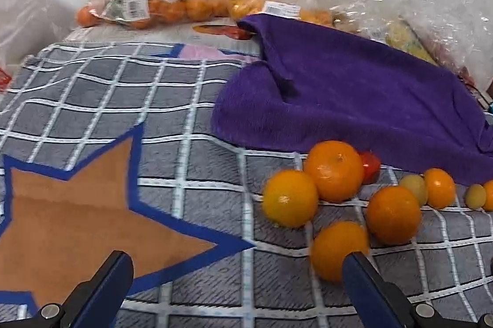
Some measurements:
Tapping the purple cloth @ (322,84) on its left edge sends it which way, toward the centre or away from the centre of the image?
Away from the centre.
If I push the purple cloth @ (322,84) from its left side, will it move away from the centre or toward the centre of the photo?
Away from the centre.
